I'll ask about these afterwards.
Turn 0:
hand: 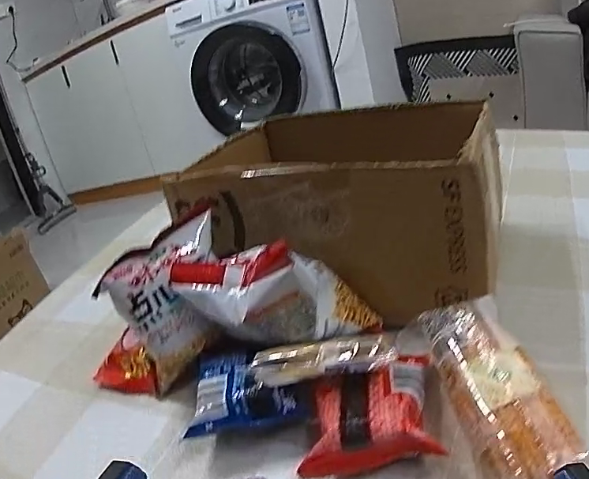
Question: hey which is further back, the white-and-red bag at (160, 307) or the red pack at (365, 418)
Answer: The white-and-red bag, by depth.

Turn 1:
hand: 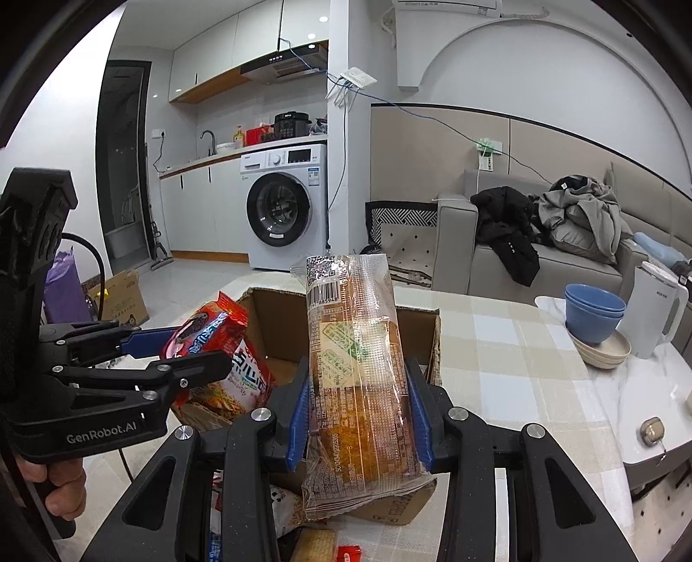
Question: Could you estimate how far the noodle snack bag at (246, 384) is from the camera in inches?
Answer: 7.7 inches, roughly.

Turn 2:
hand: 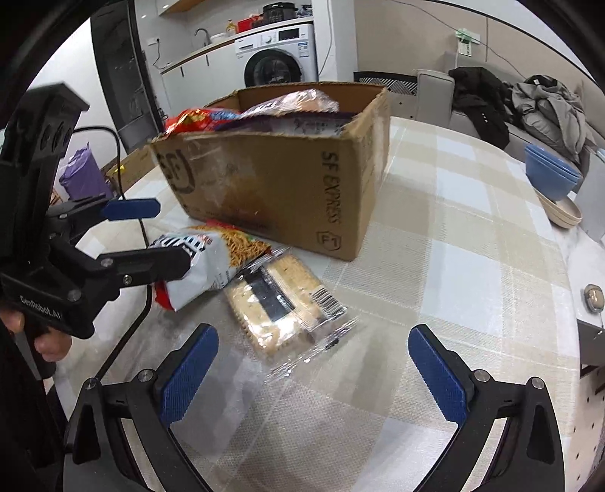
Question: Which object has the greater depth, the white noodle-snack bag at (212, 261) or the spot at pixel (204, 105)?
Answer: The spot at pixel (204, 105) is further.

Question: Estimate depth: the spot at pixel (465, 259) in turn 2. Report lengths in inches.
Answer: 6.5 inches.

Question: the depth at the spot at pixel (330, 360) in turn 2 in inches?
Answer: Somewhere near 5.1 inches.

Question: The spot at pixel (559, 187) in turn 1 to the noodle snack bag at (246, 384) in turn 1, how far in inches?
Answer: Approximately 75.5 inches.

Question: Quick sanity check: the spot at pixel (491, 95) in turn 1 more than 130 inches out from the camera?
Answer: no

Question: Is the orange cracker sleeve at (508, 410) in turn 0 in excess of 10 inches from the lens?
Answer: no

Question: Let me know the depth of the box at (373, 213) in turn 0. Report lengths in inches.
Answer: 9.4 inches or so.

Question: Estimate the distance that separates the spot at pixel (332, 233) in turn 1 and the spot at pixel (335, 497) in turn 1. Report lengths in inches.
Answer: I get 62.8 inches.

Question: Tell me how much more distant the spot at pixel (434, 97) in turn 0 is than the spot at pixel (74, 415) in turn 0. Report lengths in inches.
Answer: About 70.9 inches.

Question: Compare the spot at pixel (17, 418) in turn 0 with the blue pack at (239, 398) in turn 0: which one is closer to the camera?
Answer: The blue pack at (239, 398) in turn 0, I think.

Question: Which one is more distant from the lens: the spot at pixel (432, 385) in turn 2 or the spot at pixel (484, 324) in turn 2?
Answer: The spot at pixel (484, 324) in turn 2 is farther.

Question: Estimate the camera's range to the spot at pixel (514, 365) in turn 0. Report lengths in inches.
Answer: It's roughly 7.4 inches from the lens.

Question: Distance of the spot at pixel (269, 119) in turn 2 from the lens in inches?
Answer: 4.7 inches, roughly.

